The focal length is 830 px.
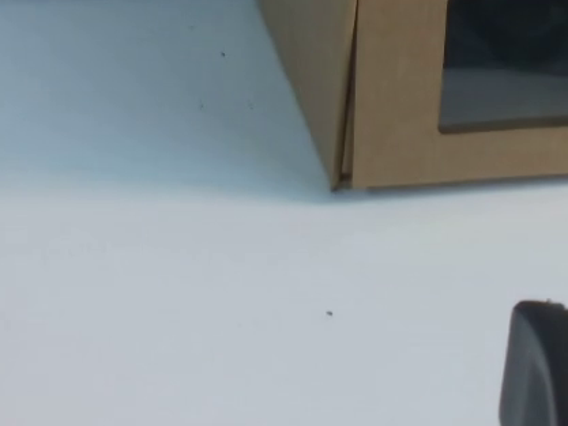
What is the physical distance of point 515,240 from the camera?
424 millimetres

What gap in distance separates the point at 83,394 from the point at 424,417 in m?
0.14

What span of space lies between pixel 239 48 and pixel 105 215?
23.4 centimetres

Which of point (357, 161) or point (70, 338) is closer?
point (70, 338)

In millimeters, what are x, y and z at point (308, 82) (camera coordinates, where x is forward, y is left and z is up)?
(504, -15, 80)

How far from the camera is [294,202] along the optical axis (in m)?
0.45

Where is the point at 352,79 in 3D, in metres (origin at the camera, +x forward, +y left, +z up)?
(0.423, -0.035, 0.068)

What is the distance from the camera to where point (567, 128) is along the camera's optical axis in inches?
17.86

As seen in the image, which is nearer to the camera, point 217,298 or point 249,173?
point 217,298

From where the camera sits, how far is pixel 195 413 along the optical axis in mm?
326

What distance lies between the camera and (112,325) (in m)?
0.37

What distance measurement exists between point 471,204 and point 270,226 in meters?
0.11

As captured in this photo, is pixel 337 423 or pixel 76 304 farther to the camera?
pixel 76 304

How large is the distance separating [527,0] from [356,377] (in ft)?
0.70

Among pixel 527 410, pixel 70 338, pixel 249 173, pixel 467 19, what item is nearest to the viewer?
pixel 527 410

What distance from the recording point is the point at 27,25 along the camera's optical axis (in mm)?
666

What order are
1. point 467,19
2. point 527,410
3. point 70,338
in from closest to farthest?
point 527,410
point 70,338
point 467,19

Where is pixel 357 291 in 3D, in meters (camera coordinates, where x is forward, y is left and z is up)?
(0.389, -0.034, -0.037)

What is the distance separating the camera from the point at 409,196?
0.46m

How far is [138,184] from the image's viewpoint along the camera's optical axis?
1.528ft

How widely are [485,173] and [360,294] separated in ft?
0.40

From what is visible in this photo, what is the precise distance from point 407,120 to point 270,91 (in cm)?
15.4

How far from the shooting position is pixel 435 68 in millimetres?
420
